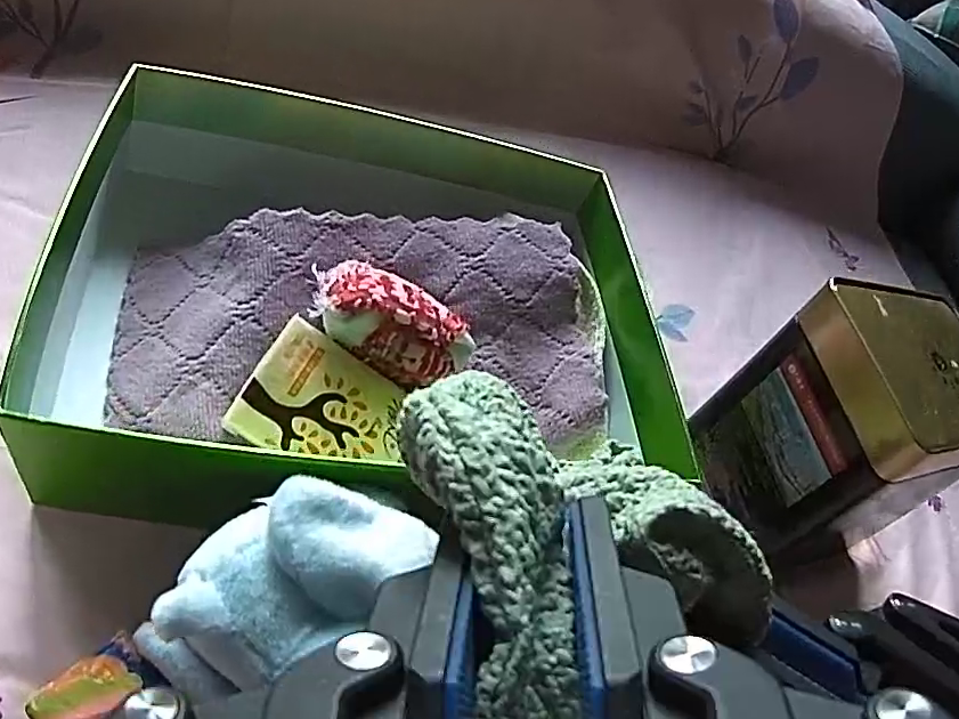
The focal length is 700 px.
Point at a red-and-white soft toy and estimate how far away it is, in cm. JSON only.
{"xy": [396, 314], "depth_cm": 27.5}
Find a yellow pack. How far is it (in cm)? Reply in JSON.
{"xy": [309, 406], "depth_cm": 26.3}
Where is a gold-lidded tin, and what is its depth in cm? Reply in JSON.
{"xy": [868, 395], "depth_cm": 27.1}
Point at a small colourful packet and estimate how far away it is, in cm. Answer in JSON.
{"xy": [81, 697], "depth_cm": 16.9}
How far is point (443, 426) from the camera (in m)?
0.114
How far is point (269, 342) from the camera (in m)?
0.286
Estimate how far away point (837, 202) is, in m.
0.761
